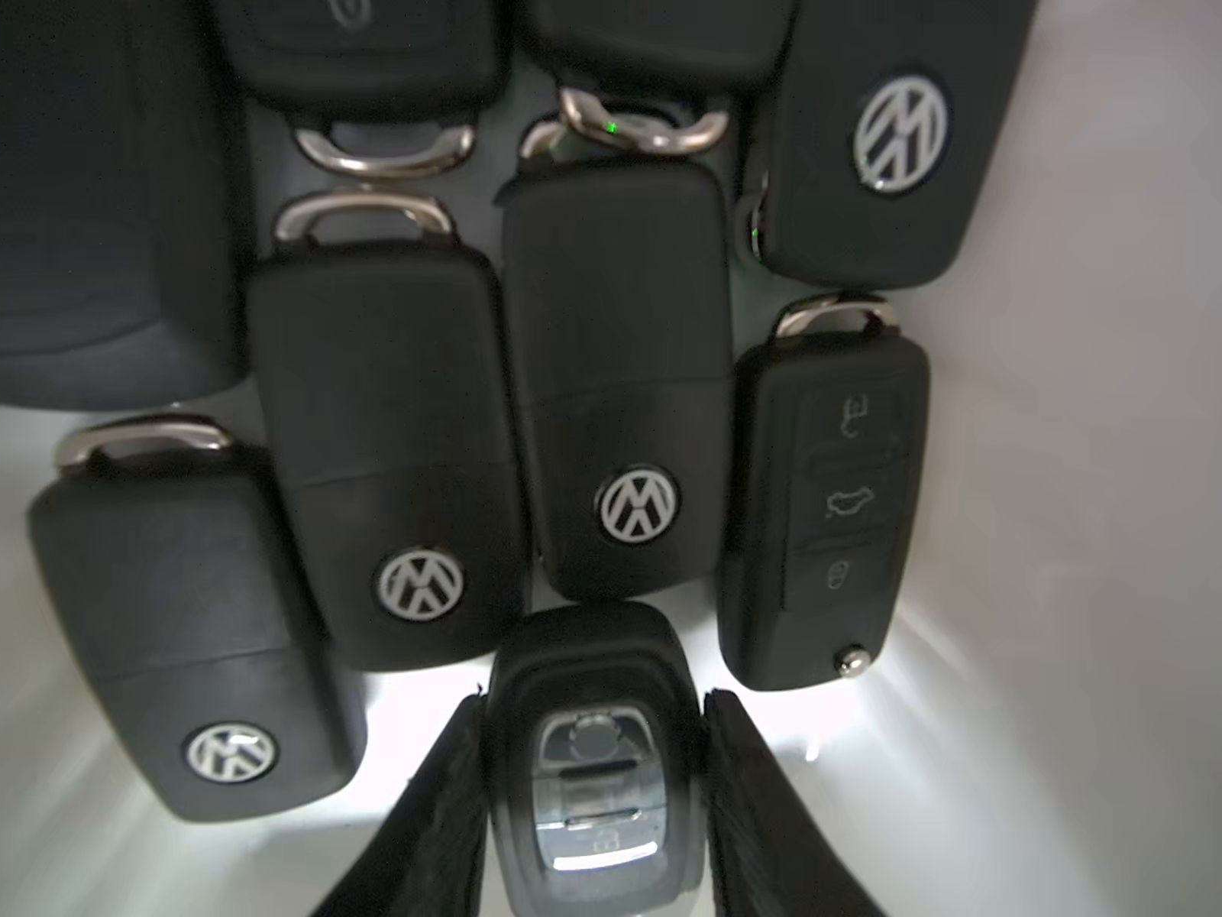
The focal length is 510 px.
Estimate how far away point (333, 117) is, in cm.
6.0
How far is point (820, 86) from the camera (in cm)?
6.1
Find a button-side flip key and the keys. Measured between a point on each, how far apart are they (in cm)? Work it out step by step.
Button-side flip key: pixel (831, 509), depth ≈ 8.3 cm
Keys: pixel (383, 444), depth ≈ 6.8 cm
Offset in the image plane ≈ 6.7 cm
Depth offset = 8.3 - 6.8 = 1.5 cm
Distance = √(offset in the image plane² + depth offset²) = √(6.7² + 1.5²) = 6.9 cm
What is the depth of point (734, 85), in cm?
6.1
